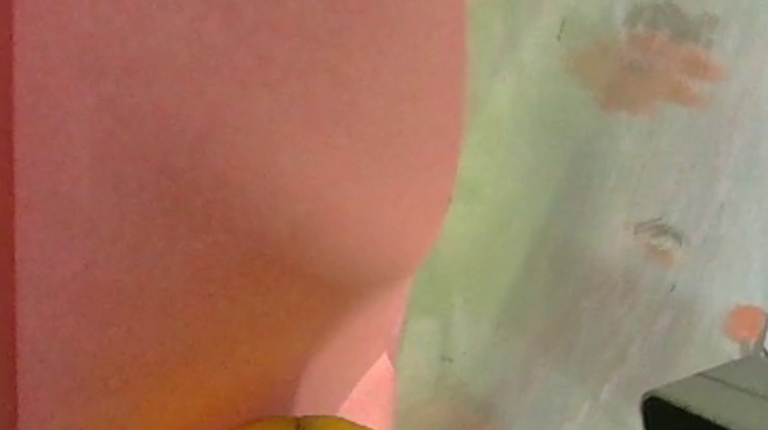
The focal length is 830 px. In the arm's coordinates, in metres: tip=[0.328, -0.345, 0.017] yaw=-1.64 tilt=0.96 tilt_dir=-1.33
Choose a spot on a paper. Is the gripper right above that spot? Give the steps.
Paper: pixel (229, 66)
Where the gripper would land: (299, 408)
Error right in the picture: about -0.013 m
Error up in the picture: about 0.041 m
Picture right, in the arm's axes = (cos(yaw), sin(yaw)) = (cos(-1.64), sin(-1.64)) = (-0.069, -0.998)
Picture up, in the arm's axes = (-sin(yaw), cos(yaw)) = (0.998, -0.069)
Move = error right * picture right + error up * picture up = -0.013 * (-0.069, -0.998) + 0.041 * (0.998, -0.069) = (0.042, 0.010) m
Target = tip + move = (0.328, -0.345) + (0.042, 0.010) = (0.370, -0.335) m
Length of the move = sqrt(0.042^2 + 0.010^2) = 0.043 m
Lined up (within 0.02 m)? 0.043 >= 0.02, so no
